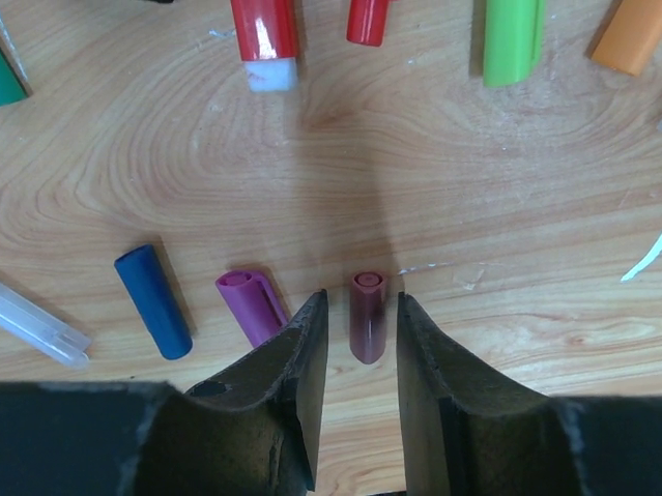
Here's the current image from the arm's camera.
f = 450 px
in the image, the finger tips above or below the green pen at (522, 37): below
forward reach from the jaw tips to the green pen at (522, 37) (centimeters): 2.4
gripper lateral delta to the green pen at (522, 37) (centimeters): 3.8 to the right
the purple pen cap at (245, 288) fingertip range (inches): 1.5
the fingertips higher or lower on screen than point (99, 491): higher
